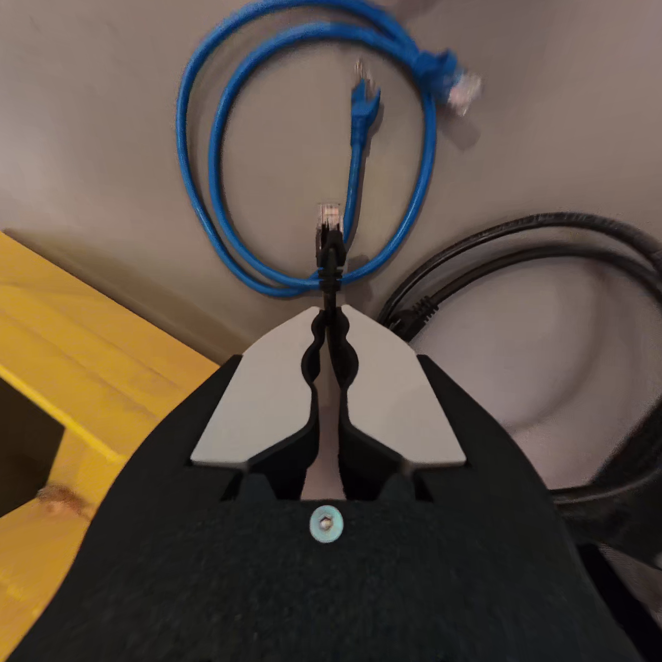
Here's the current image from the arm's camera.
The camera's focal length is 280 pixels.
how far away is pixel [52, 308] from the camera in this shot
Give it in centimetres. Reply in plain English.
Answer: Pixel [52, 308] sits 15.0cm from the camera.
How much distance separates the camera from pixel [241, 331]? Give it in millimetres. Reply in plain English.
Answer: From the viewpoint of this photo, pixel [241, 331] is 189mm away.
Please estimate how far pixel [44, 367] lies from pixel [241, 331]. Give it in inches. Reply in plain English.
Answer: As the crow flies, pixel [44, 367] to pixel [241, 331] is 3.8in.
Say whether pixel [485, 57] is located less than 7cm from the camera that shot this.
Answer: no
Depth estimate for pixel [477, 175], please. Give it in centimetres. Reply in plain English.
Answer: The depth of pixel [477, 175] is 14.8cm.
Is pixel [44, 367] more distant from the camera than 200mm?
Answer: no
